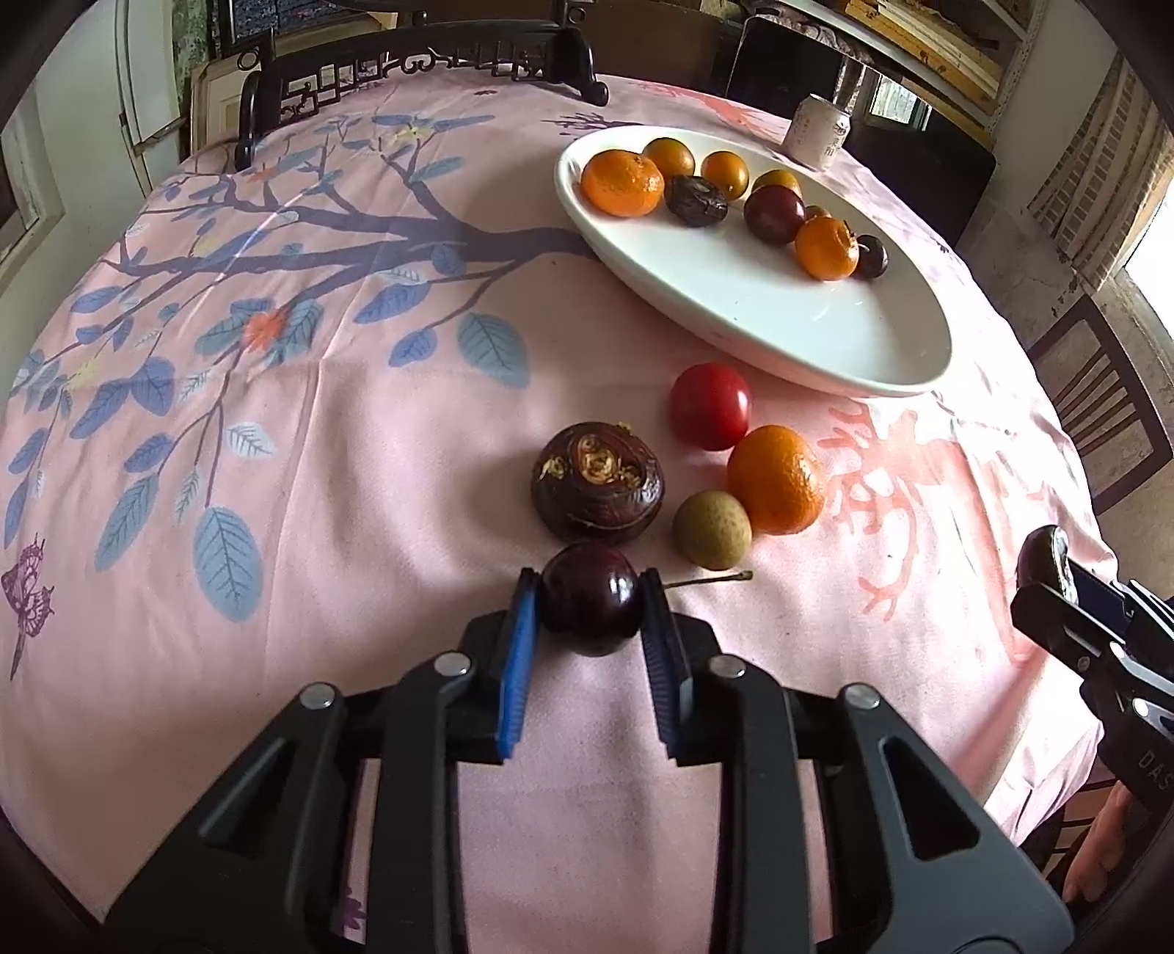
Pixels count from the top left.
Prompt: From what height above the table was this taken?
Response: It's 13.1 centimetres up.

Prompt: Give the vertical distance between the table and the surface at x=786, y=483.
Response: It's 2.5 centimetres up.

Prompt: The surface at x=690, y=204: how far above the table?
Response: Its height is 2.1 centimetres.

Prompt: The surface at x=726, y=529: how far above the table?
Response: Its height is 1.9 centimetres.

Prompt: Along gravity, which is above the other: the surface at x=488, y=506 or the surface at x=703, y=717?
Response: It's the surface at x=703, y=717.

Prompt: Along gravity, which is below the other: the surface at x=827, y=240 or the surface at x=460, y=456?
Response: The surface at x=460, y=456 is lower.

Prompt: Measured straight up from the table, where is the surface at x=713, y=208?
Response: Its height is 2.2 centimetres.

